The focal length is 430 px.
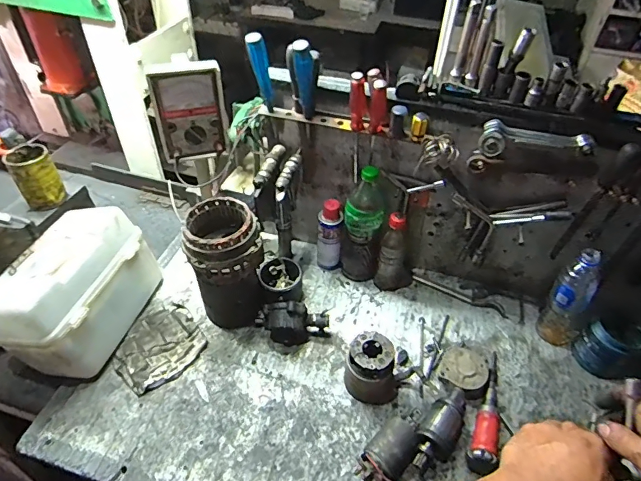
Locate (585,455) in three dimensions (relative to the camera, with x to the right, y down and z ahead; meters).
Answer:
(0.270, 0.219, 0.443)

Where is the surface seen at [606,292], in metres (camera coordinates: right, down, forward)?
(0.525, 0.096, 0.796)

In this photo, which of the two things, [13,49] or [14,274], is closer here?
[14,274]

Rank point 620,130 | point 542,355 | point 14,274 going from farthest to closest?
point 542,355 → point 14,274 → point 620,130

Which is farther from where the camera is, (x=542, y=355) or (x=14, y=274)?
(x=542, y=355)

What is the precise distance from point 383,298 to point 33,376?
0.681m

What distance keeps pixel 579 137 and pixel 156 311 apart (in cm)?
81.0

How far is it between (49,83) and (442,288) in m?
1.314

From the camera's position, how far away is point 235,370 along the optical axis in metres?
0.794

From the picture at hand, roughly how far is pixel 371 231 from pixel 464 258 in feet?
0.675

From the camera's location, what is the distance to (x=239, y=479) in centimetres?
66.5

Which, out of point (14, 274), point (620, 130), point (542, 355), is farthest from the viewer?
point (542, 355)

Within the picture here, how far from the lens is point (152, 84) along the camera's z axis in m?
0.737

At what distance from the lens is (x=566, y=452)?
0.448 metres

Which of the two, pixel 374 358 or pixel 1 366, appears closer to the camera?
pixel 374 358

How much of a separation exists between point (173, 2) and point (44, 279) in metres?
0.880

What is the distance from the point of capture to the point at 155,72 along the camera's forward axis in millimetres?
721

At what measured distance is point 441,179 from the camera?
76.9cm

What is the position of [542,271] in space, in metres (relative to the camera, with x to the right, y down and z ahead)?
(0.440, 0.062, 0.860)

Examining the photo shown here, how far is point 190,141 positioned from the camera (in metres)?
0.826

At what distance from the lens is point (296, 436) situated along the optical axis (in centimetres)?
71.2

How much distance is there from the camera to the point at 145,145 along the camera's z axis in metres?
1.255

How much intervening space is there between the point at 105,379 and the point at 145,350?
0.265 ft
